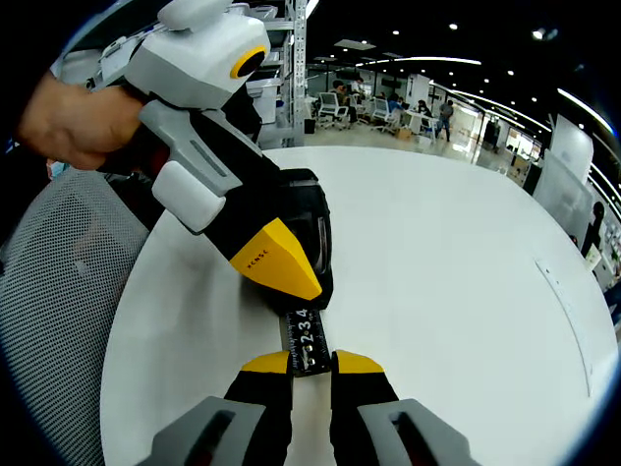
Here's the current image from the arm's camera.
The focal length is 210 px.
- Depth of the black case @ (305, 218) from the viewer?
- 12.7 centimeters
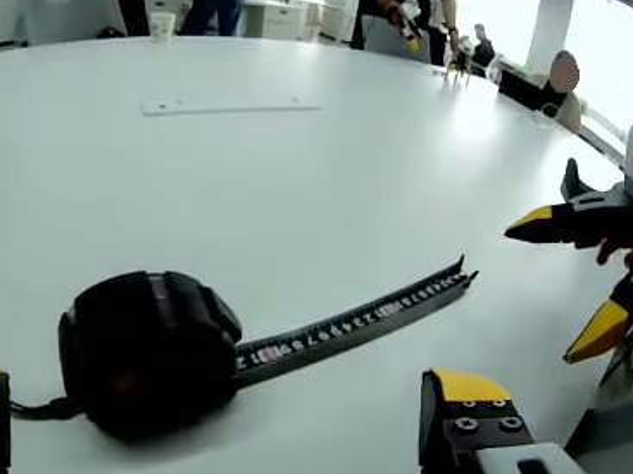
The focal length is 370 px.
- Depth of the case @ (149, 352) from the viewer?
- 12.7 centimeters
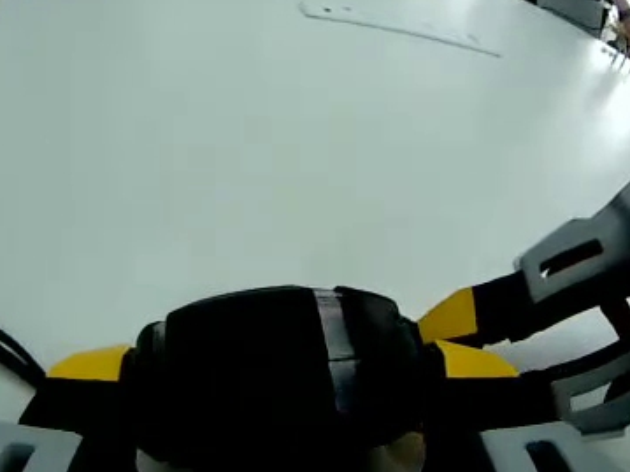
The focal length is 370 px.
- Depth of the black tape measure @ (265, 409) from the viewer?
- 7.0 centimeters
